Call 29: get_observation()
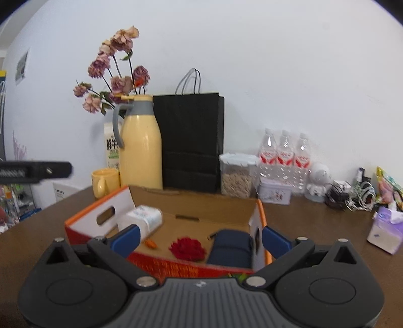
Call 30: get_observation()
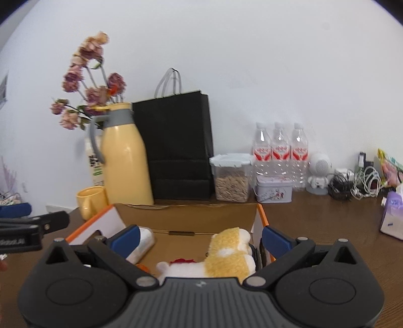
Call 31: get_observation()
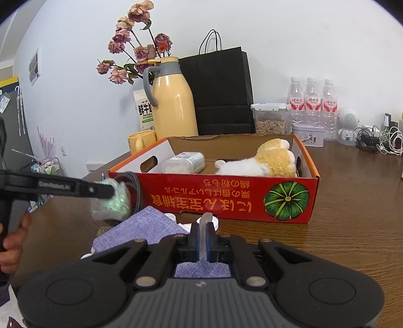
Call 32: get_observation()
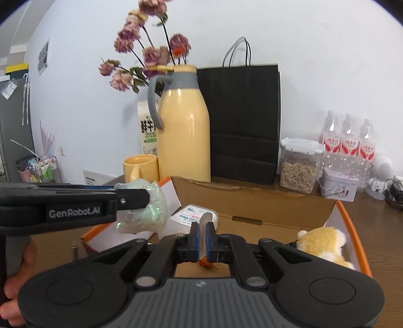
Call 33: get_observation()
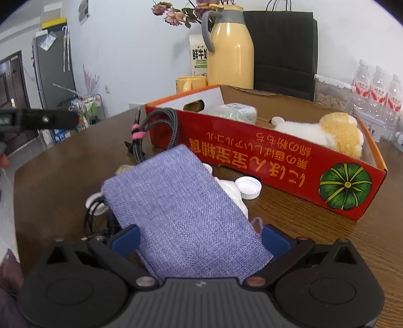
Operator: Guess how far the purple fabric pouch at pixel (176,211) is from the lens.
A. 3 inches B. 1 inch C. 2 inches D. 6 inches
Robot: D
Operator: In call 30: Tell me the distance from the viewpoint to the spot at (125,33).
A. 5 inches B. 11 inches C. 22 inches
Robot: C
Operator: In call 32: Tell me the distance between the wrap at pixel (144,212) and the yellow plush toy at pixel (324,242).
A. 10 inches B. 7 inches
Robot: B
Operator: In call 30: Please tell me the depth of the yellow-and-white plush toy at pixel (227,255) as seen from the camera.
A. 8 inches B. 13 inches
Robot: A
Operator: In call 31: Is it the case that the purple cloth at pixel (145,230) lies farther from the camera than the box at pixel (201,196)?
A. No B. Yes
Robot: A
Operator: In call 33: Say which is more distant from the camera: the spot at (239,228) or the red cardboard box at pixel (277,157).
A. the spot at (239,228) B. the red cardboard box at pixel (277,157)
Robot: B
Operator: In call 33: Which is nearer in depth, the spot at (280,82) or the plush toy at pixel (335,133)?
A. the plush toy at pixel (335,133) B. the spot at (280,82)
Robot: A
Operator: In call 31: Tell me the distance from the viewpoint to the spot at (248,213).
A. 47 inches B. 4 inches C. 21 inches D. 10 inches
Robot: D
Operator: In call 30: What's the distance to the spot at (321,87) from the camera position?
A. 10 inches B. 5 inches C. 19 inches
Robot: C
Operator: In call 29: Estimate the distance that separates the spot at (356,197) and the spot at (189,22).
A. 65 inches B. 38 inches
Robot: B
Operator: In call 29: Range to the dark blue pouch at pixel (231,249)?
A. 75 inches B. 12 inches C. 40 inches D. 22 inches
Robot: B
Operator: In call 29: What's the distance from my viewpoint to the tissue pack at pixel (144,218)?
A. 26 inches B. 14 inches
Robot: B
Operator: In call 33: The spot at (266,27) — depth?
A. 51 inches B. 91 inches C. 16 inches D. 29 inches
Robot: C
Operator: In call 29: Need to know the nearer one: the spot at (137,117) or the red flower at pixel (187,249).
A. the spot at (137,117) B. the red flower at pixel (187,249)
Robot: B
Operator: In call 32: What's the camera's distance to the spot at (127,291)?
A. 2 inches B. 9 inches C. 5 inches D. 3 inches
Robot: A
